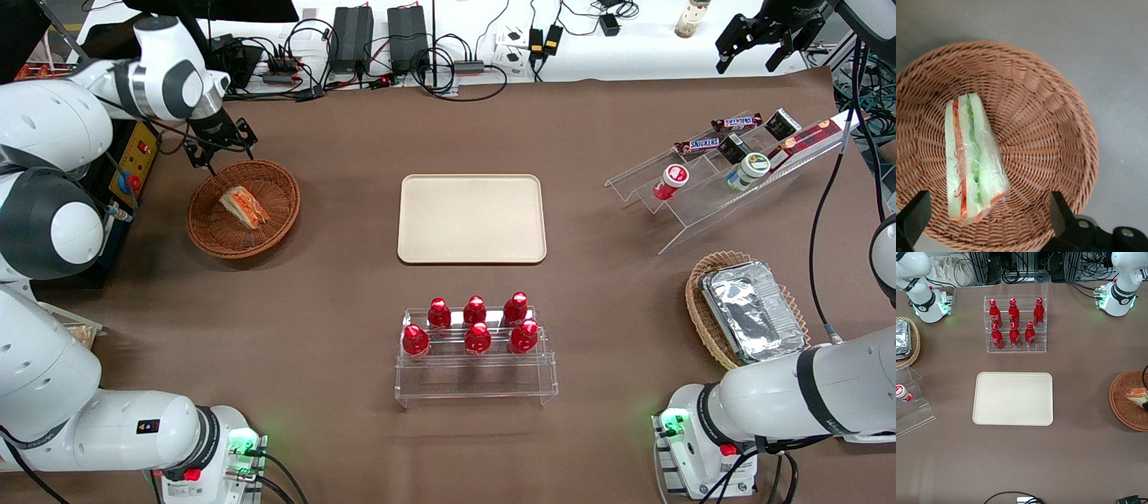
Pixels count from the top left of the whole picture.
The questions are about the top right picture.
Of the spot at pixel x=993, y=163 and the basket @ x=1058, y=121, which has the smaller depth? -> the spot at pixel x=993, y=163
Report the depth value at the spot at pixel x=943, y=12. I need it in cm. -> 27.5 centimeters
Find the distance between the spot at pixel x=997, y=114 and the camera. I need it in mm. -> 296 millimeters
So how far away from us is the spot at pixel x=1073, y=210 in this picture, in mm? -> 263 millimeters
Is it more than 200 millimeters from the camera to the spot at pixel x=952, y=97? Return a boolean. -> true
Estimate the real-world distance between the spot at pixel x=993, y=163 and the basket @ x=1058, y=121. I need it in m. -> 0.106 meters
